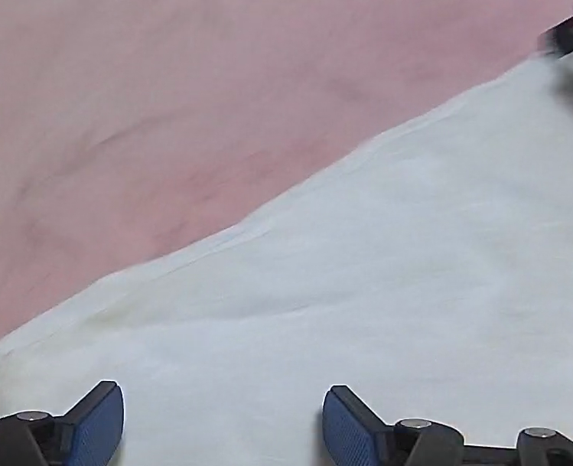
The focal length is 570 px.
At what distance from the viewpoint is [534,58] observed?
28.0cm

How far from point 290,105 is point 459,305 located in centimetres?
13.2

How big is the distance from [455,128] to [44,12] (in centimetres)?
34.1

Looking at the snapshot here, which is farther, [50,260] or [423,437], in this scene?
[50,260]

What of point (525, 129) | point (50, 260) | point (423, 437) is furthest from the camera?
point (525, 129)

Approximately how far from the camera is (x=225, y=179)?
22.9 centimetres

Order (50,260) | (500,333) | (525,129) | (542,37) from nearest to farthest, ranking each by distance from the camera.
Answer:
(500,333) < (50,260) < (525,129) < (542,37)

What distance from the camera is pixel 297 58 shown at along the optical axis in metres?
0.296

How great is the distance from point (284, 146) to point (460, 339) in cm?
11.5

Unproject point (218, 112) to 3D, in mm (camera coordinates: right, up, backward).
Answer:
(-32, 57, -266)

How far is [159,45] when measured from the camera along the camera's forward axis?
329 millimetres

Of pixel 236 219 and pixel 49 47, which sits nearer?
pixel 236 219

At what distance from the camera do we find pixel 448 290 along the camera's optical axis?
0.178 metres

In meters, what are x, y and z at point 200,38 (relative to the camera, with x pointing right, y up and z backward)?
(-0.050, 0.118, -0.329)

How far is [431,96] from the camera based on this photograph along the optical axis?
0.840ft

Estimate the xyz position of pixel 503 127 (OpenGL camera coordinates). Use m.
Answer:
(0.095, 0.047, -0.236)

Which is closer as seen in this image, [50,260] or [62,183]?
[50,260]

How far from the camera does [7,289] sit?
198 millimetres

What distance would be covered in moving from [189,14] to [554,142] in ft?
0.809

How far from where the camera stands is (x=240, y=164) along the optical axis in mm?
234

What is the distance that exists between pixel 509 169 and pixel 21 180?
8.42 inches

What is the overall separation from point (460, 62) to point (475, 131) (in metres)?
0.063

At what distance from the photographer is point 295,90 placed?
273 millimetres
